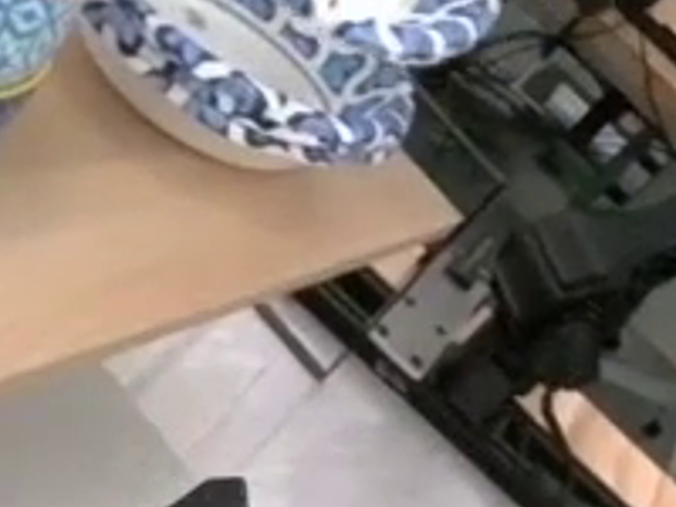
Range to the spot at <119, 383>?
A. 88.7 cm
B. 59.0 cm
B.
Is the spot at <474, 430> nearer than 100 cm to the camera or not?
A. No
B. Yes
B.
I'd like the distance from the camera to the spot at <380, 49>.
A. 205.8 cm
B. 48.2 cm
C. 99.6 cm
B.
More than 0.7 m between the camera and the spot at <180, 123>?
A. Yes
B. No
B.
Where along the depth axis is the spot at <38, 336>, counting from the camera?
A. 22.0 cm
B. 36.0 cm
B.
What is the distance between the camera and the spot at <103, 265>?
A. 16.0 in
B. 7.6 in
A.
